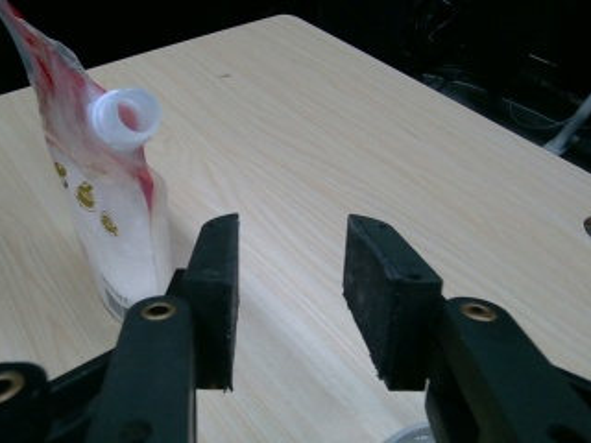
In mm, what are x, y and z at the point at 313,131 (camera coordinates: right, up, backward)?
(19, 103, -464)

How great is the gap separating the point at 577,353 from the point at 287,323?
0.22 metres

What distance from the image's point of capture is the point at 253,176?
0.40 m

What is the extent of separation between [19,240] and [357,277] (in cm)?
32.4

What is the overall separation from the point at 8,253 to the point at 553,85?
208.3cm

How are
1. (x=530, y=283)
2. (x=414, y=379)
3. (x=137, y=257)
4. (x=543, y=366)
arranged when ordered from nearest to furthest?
1. (x=543, y=366)
2. (x=414, y=379)
3. (x=137, y=257)
4. (x=530, y=283)

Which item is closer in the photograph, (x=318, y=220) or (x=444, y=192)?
(x=318, y=220)

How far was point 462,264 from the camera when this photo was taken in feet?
1.20

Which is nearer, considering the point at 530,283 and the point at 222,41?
the point at 530,283

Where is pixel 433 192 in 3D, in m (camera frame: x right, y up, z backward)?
(0.139, 0.029, -0.424)

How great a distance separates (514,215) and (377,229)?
0.38m

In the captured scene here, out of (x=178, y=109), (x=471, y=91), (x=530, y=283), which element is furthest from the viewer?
(x=471, y=91)

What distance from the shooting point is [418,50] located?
1.80m

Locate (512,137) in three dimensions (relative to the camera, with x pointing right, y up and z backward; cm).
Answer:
(26.3, 10.3, -51.4)

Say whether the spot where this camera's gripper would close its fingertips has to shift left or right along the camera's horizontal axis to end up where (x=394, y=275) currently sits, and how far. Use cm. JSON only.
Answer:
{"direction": "right", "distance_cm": 2.0}

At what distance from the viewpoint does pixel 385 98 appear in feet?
1.75

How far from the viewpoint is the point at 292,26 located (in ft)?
2.10

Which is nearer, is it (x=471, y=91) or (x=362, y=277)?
(x=362, y=277)

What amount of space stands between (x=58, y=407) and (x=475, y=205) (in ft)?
1.39

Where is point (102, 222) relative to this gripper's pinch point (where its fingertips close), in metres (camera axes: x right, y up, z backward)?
(-0.094, 0.006, -0.077)

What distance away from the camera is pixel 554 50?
5.699 ft

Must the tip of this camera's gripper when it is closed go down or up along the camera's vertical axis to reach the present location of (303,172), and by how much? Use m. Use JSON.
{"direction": "up", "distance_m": 0.057}

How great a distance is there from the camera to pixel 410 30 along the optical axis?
5.595 ft

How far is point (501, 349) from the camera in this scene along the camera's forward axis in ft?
0.21

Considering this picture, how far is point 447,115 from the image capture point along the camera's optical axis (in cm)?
52.7

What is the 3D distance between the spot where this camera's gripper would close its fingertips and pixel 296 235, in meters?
0.25

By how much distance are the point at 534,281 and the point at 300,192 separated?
0.719 feet
